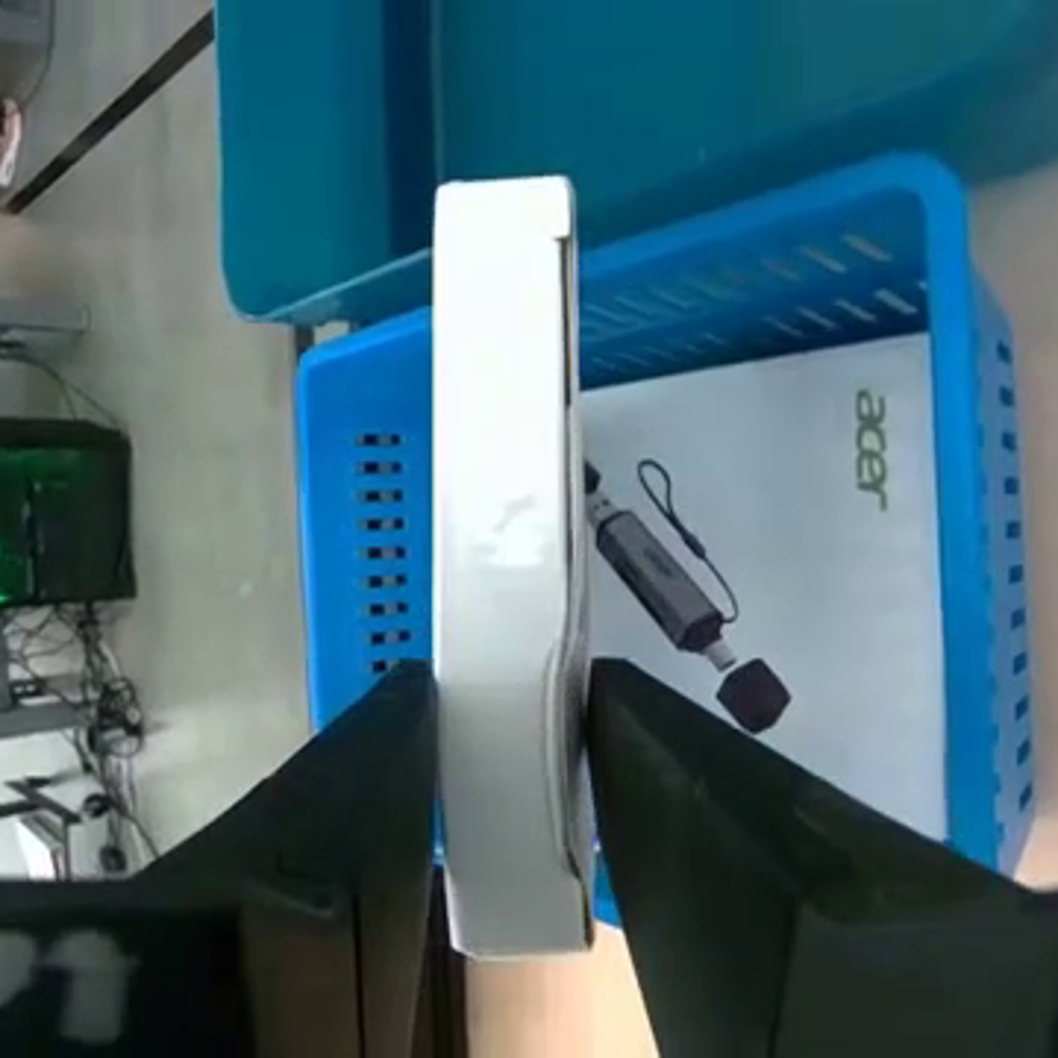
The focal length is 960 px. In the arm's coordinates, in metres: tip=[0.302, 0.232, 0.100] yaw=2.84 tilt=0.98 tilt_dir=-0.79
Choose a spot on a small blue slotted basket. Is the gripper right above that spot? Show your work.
Small blue slotted basket: at (868, 501)
Spot straight below the gripper: (883, 665)
Offset right in the image ≈ 0.001 m
Offset up in the image ≈ 0.027 m
Image right, in the arm's axes = (cos(yaw), sin(yaw)) = (cos(2.84), sin(2.84)) = (-0.955, 0.297)
Image up, in the arm's axes = (-sin(yaw), cos(yaw)) = (-0.297, -0.955)
Move = offset right · image right + offset up · image up = 0.001 · (-0.955, 0.297) + 0.027 · (-0.297, -0.955) = (-0.009, -0.025) m
New position = tip + move = (0.302, 0.232) + (-0.009, -0.025) = (0.293, 0.207) m
Distance to move = √((-0.009)² + (-0.025)²) = 0.027 m
Lined up (within 0.02 m)? 0.027 ≥ 0.02, so no
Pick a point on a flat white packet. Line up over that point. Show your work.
Flat white packet: at (501, 530)
Spot straight below the gripper: (883, 665)
Offset right in the image ≈ 0.009 m (as if seen from straight overhead; perspective puts the point's pixel left of the landing spot)
Offset up in the image ≈ 0.019 m
Image right, in the arm's axes = (cos(yaw), sin(yaw)) = (cos(2.84), sin(2.84)) = (-0.955, 0.297)
Image up, in the arm's axes = (-sin(yaw), cos(yaw)) = (-0.297, -0.955)
Move = offset right · image right + offset up · image up = 0.009 · (-0.955, 0.297) + 0.019 · (-0.297, -0.955) = (-0.014, -0.015) m
New position = tip + move = (0.302, 0.232) + (-0.014, -0.015) = (0.288, 0.217) m
Distance to move = √((-0.014)² + (-0.015)²) = 0.021 m
Lined up before moving (within 0.02 m)? 0.021 ≥ 0.02, so no
